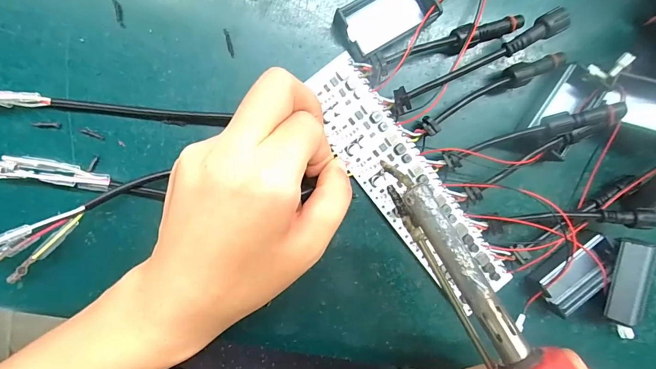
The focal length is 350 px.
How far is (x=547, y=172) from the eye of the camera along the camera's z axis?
221 mm

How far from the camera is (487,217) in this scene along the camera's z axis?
21.0 cm

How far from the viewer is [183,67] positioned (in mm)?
193

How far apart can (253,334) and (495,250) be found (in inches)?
6.31

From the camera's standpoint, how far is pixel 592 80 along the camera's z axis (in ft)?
0.677

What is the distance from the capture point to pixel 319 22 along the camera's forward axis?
0.198 m

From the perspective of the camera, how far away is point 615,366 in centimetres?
23.5

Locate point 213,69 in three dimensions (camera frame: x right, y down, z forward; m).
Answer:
(-0.064, -0.065, 0.195)

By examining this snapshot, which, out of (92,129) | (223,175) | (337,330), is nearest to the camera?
(223,175)

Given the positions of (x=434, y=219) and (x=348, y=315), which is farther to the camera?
(x=348, y=315)

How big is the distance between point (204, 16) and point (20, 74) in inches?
4.00

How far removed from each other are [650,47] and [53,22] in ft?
1.132

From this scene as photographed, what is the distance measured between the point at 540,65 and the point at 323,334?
0.675 ft

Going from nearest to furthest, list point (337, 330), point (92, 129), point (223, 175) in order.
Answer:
point (223, 175)
point (92, 129)
point (337, 330)

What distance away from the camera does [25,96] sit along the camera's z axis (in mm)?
180

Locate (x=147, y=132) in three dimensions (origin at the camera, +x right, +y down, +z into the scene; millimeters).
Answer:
(-101, -29, 196)

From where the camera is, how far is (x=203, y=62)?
0.636 ft

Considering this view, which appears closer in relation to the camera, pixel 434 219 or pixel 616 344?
pixel 434 219

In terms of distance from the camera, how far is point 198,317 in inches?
5.74

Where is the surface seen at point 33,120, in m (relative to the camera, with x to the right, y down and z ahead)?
(-0.159, -0.035, 0.189)

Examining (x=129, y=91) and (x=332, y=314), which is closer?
(x=129, y=91)

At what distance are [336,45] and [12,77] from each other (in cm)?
17.5

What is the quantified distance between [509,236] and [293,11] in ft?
0.631
